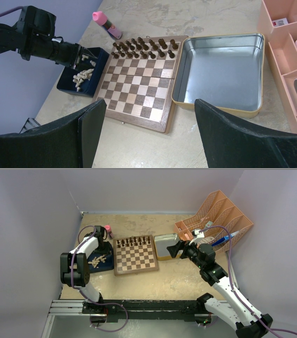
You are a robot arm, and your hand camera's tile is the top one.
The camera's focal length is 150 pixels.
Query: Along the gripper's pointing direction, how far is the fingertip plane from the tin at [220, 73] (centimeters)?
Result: Something like 18.4 centimetres.
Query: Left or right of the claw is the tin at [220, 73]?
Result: Right for the tin at [220, 73].
